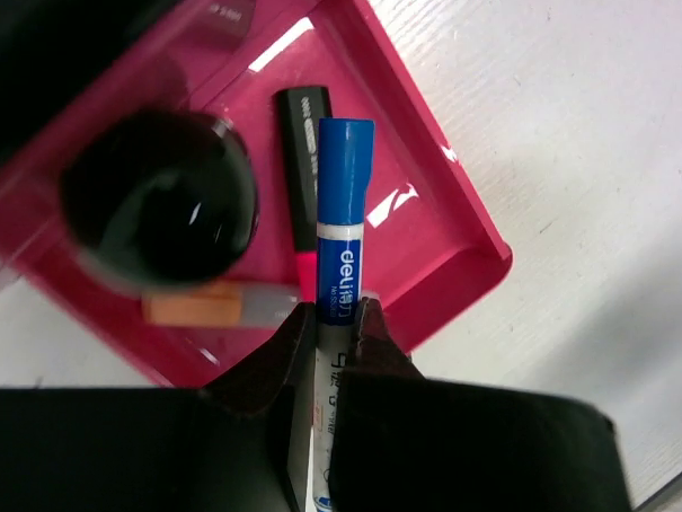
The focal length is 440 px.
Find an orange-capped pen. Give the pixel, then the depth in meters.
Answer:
(196, 306), 0.203 meters

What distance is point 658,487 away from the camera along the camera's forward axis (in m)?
0.361

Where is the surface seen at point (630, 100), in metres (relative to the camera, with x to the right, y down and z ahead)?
(0.167, -0.090, 0.254)

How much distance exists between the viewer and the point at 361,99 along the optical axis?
0.683ft

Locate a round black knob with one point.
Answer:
[158,202]

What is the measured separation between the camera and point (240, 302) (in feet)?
0.689

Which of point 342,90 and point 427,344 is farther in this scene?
point 427,344

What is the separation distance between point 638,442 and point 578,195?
8.68 inches

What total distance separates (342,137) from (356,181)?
13 millimetres

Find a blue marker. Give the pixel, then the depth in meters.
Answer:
(346,202), 0.129 meters

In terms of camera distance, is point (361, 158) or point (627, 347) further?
point (627, 347)

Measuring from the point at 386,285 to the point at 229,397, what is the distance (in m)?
0.180

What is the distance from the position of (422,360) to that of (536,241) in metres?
0.100

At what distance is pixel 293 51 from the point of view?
0.195 meters

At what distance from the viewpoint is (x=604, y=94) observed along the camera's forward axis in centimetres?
24.8

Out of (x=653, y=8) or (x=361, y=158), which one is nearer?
(x=361, y=158)

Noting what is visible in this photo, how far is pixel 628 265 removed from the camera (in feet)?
0.945

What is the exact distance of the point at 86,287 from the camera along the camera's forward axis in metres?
0.192

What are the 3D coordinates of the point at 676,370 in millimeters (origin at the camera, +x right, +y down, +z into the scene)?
(254, 87, 328)

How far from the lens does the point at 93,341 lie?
226mm
